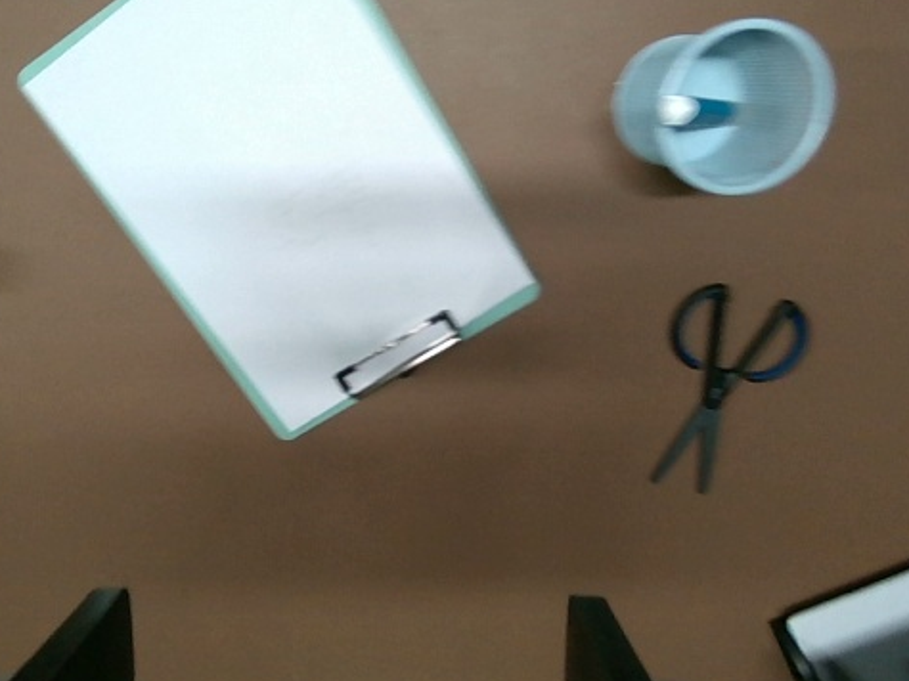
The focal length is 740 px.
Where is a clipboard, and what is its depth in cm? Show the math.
Position in the image: (240, 106)
Edge pixels: (140, 250), (420, 81)
Size in pixels = sqrt((420 - 140)**2 + (250 - 81)**2) = 327 px
True size ~ 22.4 cm
Depth = focal length * true size / size in pixels = 740 * 22.4 / 327 = 50.7 cm
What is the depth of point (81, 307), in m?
0.532
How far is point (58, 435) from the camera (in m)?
0.564
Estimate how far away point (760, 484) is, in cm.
56.8
